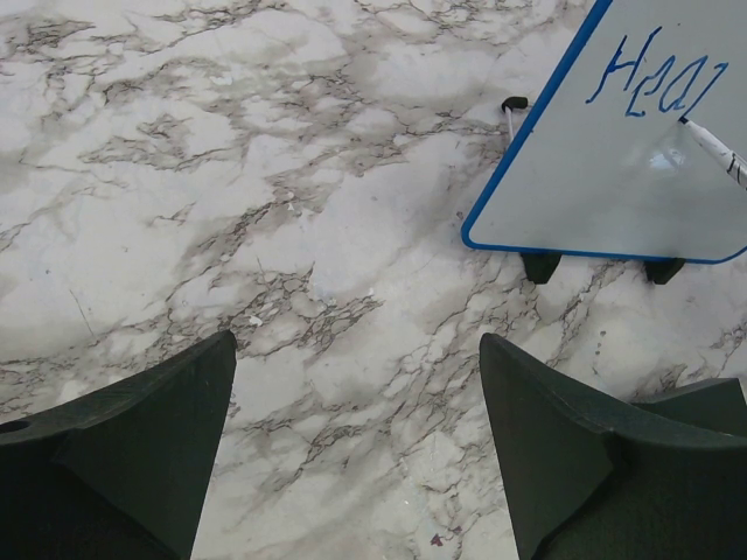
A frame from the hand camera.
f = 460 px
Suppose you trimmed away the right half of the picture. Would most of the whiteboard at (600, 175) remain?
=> no
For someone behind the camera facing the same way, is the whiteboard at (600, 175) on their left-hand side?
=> no
